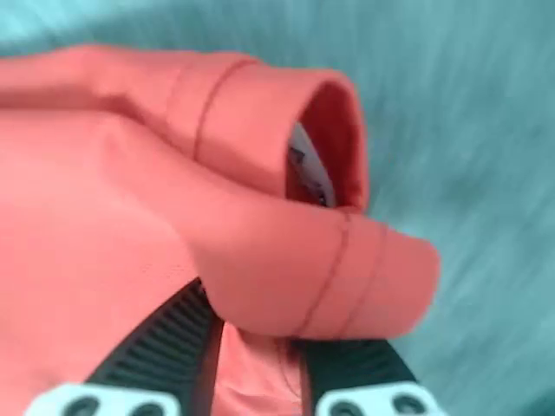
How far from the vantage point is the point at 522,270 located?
0.462ft

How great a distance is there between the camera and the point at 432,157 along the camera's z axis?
0.122m

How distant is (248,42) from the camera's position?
0.353 ft

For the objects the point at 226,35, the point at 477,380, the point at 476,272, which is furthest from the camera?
the point at 477,380

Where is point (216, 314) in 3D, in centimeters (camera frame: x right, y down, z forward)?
(-1.9, 2.8, 10.5)

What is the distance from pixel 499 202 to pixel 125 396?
4.72 inches

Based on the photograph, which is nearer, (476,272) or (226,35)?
(226,35)

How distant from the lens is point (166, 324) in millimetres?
97

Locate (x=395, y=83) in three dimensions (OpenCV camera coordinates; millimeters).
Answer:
(31, -35, 111)

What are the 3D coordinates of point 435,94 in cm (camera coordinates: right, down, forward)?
(4.3, -3.3, 11.2)

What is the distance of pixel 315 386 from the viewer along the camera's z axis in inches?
3.16

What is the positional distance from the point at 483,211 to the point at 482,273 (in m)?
0.026

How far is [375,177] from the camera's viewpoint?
0.126m

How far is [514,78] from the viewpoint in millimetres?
109

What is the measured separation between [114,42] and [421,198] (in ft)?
0.337

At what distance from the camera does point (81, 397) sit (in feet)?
0.235

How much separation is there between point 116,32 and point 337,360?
4.02 inches

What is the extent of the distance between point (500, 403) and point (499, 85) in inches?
5.62

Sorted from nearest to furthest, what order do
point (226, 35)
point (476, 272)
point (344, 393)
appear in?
1. point (344, 393)
2. point (226, 35)
3. point (476, 272)

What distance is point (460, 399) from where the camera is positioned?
0.571 ft

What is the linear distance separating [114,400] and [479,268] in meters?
0.123

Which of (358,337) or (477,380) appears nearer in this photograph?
(358,337)

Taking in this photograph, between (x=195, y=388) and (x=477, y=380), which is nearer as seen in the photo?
(x=195, y=388)
